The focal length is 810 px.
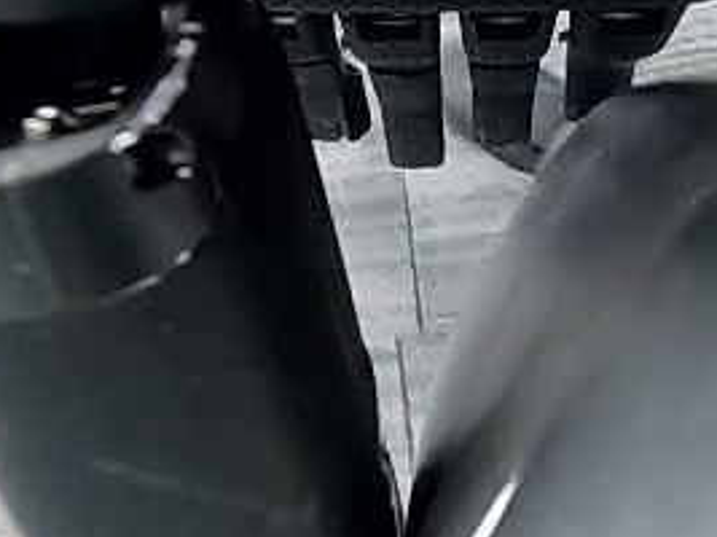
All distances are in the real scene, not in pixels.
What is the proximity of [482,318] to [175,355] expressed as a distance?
7.0cm

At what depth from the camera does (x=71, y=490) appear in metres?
0.074

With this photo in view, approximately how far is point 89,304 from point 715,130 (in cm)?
7.8

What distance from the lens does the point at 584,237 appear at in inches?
4.09

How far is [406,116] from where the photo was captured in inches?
6.37

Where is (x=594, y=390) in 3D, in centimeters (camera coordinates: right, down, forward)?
(2.5, 1.3, 8.5)

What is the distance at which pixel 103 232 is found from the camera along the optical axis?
58mm

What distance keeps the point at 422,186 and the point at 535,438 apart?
51.6 centimetres

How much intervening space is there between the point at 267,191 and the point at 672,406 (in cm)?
4.4

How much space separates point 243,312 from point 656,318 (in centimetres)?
4.5

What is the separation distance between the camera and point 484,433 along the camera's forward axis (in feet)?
0.320

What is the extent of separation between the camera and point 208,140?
5.9 cm

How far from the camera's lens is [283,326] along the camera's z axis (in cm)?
6.9

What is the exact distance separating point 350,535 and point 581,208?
5.4 centimetres

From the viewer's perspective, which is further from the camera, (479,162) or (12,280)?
(479,162)

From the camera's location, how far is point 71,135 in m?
0.057

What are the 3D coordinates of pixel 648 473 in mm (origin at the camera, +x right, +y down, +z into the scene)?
(27, 19, 75)

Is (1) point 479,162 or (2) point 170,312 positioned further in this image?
(1) point 479,162

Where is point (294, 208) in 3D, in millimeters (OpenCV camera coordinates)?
(-5, -5, 69)

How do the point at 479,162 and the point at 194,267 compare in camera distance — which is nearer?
the point at 194,267

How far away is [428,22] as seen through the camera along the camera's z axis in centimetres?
10.4
